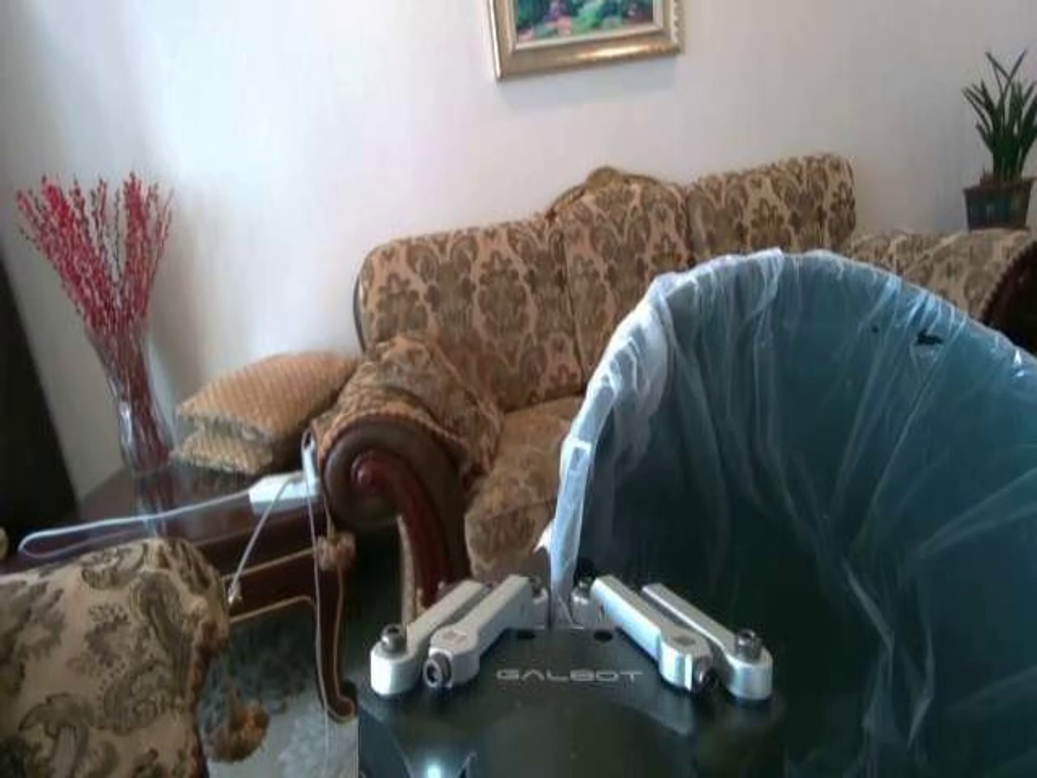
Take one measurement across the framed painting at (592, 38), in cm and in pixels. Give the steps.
True span ≈ 81.2 cm
Edge pixels: (493, 38), (679, 38)
Apparent span = 679 - 493 = 186 px
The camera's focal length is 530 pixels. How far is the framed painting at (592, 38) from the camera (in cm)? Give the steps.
Depth = focal length · true span / apparent span = 530 · 81.2 / 186 = 231.4 cm
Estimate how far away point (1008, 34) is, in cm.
266.0
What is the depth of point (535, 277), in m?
1.958
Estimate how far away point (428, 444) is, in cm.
134.8
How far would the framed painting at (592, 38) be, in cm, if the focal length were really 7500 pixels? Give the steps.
Depth = focal length · true span / apparent span = 7500 · 81.2 / 186 = 3274.2 cm
